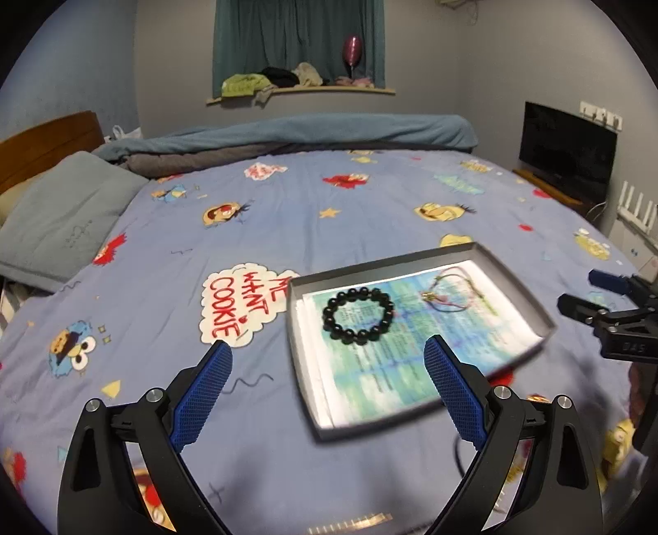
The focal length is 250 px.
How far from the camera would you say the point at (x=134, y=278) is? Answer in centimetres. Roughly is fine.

35 cm

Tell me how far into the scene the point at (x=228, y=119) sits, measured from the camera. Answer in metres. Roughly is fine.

1.71 m

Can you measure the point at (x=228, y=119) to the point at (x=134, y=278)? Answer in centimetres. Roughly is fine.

193 cm

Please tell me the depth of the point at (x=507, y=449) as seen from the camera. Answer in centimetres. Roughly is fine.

4 cm

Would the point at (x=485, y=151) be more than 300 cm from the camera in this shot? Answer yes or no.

no

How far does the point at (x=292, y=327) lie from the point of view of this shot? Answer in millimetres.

264 mm

